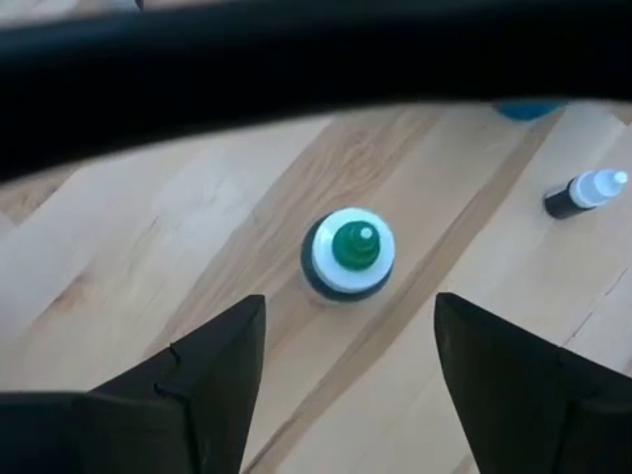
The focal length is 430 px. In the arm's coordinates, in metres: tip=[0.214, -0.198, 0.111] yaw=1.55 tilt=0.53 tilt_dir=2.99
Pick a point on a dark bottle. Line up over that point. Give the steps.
Dark bottle: at (585, 192)
Going straight down, the gripper lands at: (317, 316)
Offset right in the picture ~ 0.132 m
Offset up in the picture ~ 0.061 m
Picture right, in the arm's axes = (cos(yaw), sin(yaw)) = (cos(1.55), sin(1.55)) = (0.021, 1.000)
Picture up, in the arm's axes = (-sin(yaw), cos(yaw)) = (-1.000, 0.021)
Move = offset right * picture right + offset up * picture up = 0.132 * (0.021, 1.000) + 0.061 * (-1.000, 0.021) = (-0.058, 0.133) m
Goal = tip + move = (0.214, -0.198) + (-0.058, 0.133) = (0.156, -0.065) m
Distance to move = sqrt((-0.058)**2 + 0.133**2) = 0.145 m
Already lined up (within 0.02 m)? 0.145 >= 0.02, so no
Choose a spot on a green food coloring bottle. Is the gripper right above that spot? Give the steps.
Green food coloring bottle: at (350, 254)
Going straight down, the gripper lands at: (317, 316)
Offset right in the picture ~ 0.004 m
Offset up in the picture ~ 0.019 m
Picture right, in the arm's axes = (cos(yaw), sin(yaw)) = (cos(1.55), sin(1.55)) = (0.021, 1.000)
Picture up, in the arm's axes = (-sin(yaw), cos(yaw)) = (-1.000, 0.021)
Move = offset right * picture right + offset up * picture up = 0.004 * (0.021, 1.000) + 0.019 * (-1.000, 0.021) = (-0.019, 0.004) m
Goal = tip + move = (0.214, -0.198) + (-0.019, 0.004) = (0.195, -0.194) m
Distance to move = sqrt((-0.019)**2 + 0.004**2) = 0.019 m
Lined up (within 0.02 m)? 0.019 < 0.02, so yes
